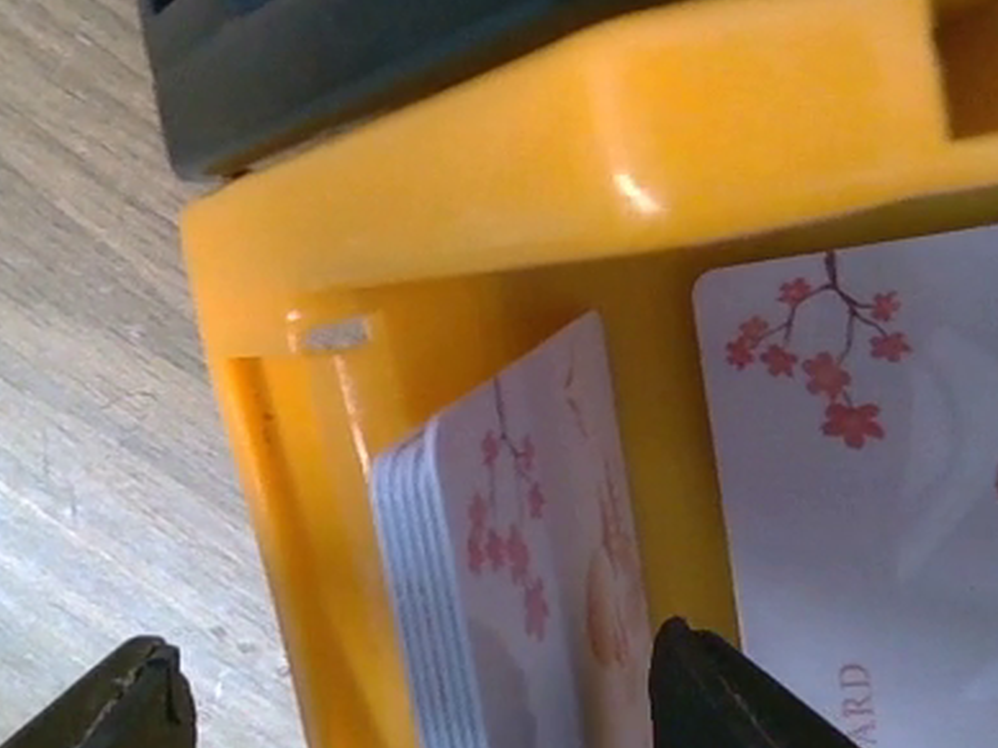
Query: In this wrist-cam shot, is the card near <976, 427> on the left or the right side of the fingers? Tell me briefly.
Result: The card near <976, 427>? right.
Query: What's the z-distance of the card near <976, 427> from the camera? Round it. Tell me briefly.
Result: About 4 inches from the camera.
